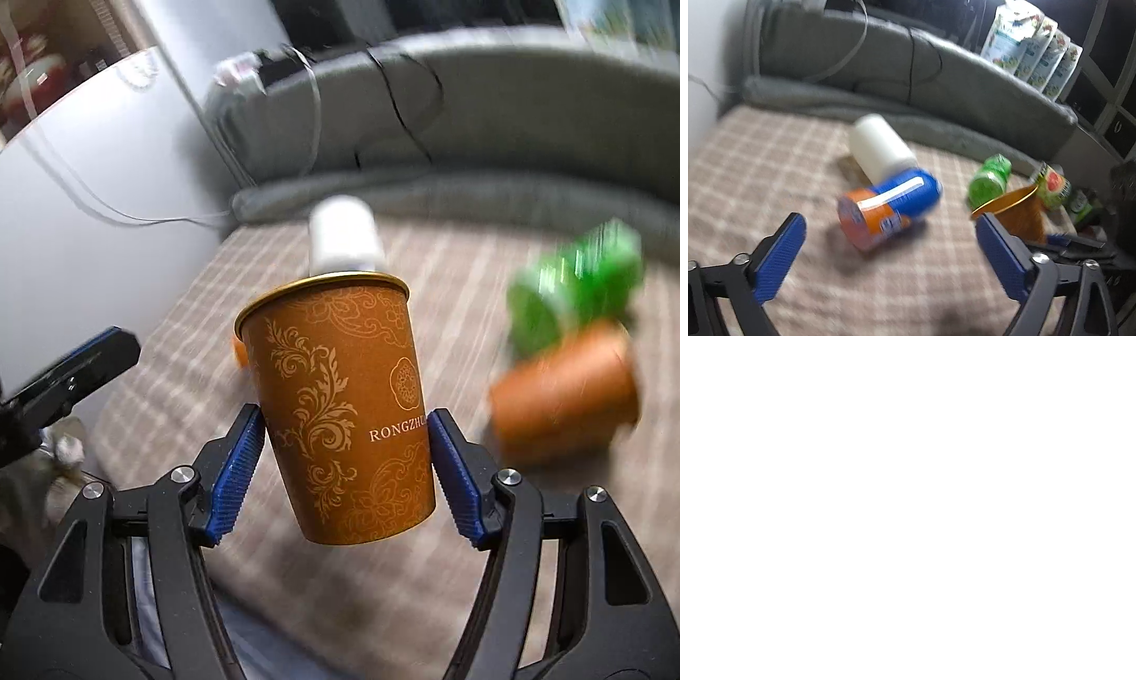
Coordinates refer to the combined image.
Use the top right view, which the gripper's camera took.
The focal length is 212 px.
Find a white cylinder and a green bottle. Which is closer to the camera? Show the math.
White cylinder: at (880, 145), depth: about 27.3 cm
Green bottle: at (990, 179), depth: about 30.2 cm
Depths: 27.3 < 30.2
Answer: white cylinder
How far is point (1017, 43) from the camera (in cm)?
41.4
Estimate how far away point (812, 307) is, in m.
0.150
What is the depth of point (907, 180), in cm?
24.2
